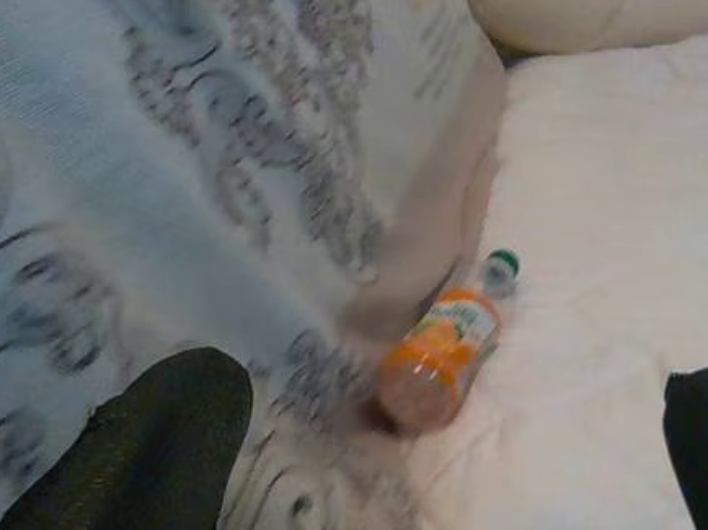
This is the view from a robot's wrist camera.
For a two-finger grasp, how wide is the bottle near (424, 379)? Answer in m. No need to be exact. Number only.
0.05
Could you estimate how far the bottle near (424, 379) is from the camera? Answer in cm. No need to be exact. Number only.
43
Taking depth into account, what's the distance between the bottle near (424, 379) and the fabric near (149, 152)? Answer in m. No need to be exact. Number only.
0.23
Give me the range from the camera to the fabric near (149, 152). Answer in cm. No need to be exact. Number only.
26
